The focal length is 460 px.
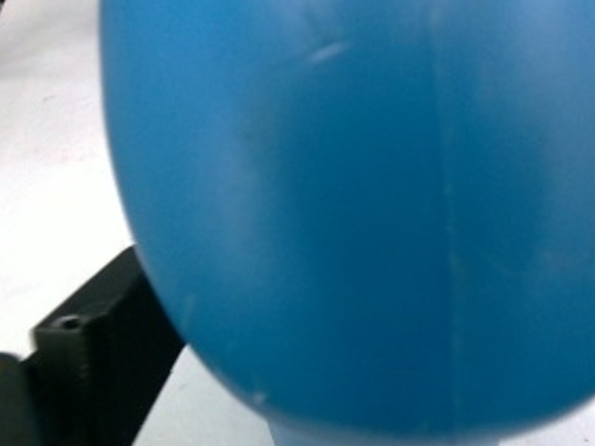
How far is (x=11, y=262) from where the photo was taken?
238 millimetres

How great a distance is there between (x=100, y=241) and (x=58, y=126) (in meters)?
0.115

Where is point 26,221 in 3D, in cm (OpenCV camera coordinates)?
(-14.4, 0.0, 25.5)

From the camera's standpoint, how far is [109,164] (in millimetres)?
280

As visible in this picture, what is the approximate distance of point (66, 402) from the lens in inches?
2.57

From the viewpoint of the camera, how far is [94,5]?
0.429 m

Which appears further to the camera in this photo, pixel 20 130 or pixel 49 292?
pixel 20 130

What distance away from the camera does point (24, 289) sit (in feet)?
0.739

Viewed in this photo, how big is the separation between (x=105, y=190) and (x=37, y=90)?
0.135m

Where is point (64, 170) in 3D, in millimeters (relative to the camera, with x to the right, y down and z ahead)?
(-136, -30, 280)

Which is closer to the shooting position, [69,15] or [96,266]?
[96,266]

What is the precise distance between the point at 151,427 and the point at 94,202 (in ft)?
0.441

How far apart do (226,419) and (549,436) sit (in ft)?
0.379

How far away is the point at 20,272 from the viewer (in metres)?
0.232

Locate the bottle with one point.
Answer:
(400,190)

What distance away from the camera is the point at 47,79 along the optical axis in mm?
352

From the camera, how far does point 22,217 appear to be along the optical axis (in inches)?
10.16

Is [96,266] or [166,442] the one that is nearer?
[166,442]
